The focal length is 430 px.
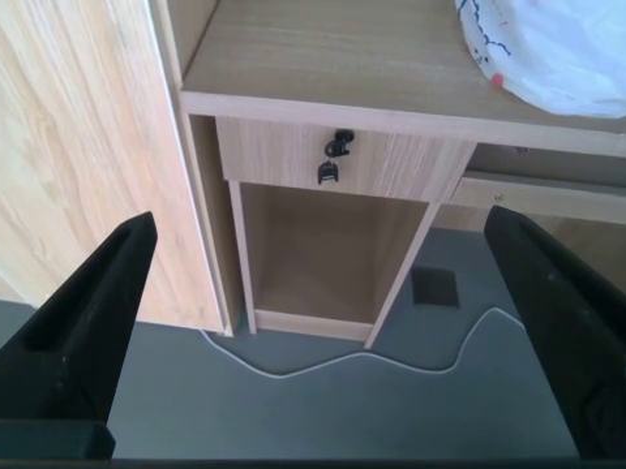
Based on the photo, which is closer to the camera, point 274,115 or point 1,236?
point 274,115

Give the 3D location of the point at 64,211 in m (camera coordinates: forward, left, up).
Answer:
(0.579, 0.351, 0.032)

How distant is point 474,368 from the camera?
1.003 meters

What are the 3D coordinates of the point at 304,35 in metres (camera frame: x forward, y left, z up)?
(0.481, 0.012, 0.220)

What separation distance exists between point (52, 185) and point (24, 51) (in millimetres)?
199

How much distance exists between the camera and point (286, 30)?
0.483 m

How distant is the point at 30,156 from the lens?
1.626ft

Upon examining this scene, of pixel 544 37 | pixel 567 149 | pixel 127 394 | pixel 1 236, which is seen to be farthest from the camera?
pixel 127 394

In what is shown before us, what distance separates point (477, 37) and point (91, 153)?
439 millimetres

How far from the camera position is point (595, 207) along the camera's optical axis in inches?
21.32

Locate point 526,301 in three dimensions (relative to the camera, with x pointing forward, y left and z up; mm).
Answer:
(122, -57, -18)

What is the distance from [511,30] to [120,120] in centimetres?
39.4

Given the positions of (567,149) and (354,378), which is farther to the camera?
(354,378)

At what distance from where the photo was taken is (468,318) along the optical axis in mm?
1075

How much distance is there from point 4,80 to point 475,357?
101.0 centimetres

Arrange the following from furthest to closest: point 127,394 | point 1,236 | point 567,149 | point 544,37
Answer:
point 127,394
point 1,236
point 567,149
point 544,37

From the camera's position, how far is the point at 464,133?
43.6 cm

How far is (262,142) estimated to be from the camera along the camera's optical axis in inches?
18.62

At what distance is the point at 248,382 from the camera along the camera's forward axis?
0.922 metres

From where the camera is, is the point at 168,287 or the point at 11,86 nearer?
the point at 11,86

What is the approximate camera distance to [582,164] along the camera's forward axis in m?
0.501

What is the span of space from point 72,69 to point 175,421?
0.714 meters

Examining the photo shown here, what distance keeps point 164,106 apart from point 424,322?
2.714 ft
